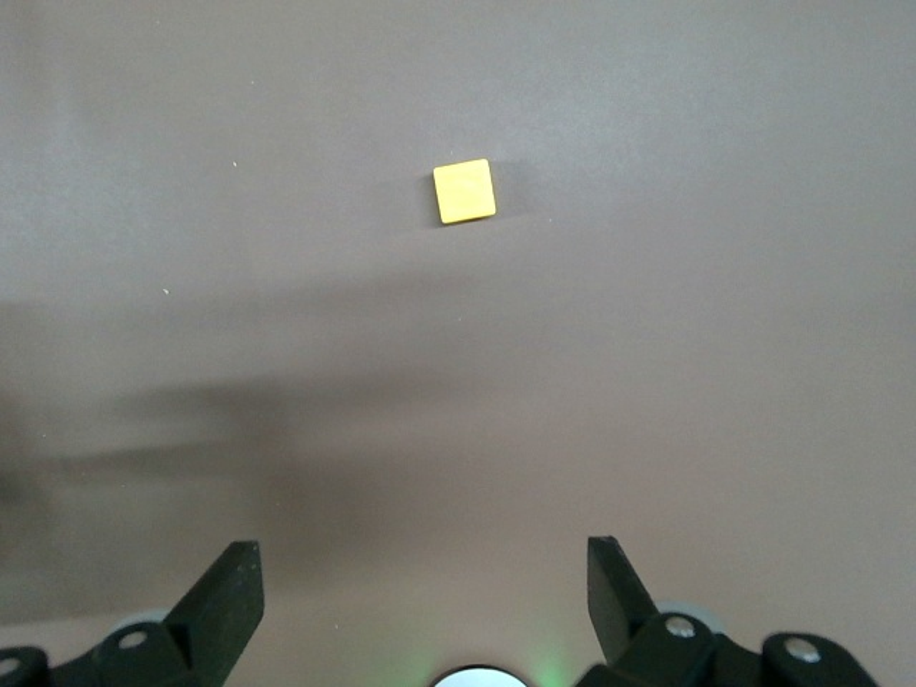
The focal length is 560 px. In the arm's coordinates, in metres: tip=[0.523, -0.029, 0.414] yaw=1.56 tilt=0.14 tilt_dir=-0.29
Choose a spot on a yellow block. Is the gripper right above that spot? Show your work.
Yellow block: at (463, 185)
Going straight down, the gripper lands at: (461, 303)
Gap right in the image ≈ 0.004 m
Gap up in the image ≈ 0.116 m
Image right, in the arm's axes = (cos(yaw), sin(yaw)) = (cos(1.56), sin(1.56)) = (0.011, 1.000)
Image up, in the arm's axes = (-sin(yaw), cos(yaw)) = (-1.000, 0.011)
Move = gap right × image right + gap up × image up = 0.004 × (0.011, 1.000) + 0.116 × (-1.000, 0.011) = (-0.116, 0.005) m
New position = tip + move = (0.523, -0.029) + (-0.116, 0.005) = (0.407, -0.024) m
Length of the move = √((-0.116)² + 0.005²) = 0.116 m
Lined up (within 0.02 m)? 0.116 ≥ 0.02, so no
